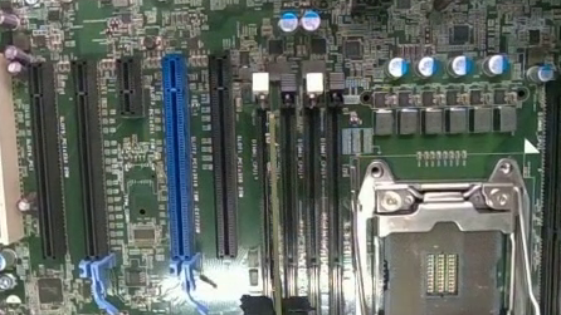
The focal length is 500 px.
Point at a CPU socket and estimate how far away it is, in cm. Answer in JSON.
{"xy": [447, 291], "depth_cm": 22.2}
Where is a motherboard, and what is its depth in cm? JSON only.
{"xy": [393, 148], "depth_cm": 21.9}
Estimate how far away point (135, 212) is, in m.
0.231
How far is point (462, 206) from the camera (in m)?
0.213
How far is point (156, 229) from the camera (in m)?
0.231
